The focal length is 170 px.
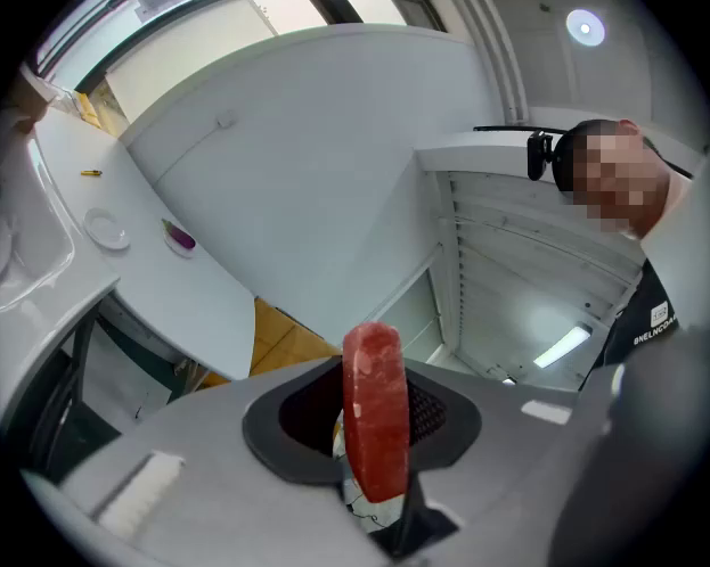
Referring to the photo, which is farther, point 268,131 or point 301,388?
point 268,131

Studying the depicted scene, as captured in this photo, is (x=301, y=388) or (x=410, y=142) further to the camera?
(x=410, y=142)

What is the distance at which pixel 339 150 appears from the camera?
2.920 ft

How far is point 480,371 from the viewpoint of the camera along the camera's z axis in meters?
3.968

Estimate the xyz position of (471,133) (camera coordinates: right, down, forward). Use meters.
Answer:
(0.937, -1.200, 0.941)

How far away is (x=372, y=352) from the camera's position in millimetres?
90

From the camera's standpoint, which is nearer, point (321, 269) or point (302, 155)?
point (302, 155)

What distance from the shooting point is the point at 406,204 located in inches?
53.65

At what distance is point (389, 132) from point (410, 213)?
698mm

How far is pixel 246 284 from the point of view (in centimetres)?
96.3

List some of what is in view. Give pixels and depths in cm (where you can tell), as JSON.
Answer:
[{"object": "meat", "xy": [375, 420], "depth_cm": 7.3}, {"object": "plate", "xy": [105, 230]}]

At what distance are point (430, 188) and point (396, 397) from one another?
5.826 ft

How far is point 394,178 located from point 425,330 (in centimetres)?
305.8

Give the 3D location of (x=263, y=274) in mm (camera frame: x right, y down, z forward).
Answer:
(-572, -51, 1005)

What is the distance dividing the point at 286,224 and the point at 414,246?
123.4 cm

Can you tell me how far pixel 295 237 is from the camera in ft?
3.329

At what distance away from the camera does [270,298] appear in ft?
3.608

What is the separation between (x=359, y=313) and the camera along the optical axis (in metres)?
1.672
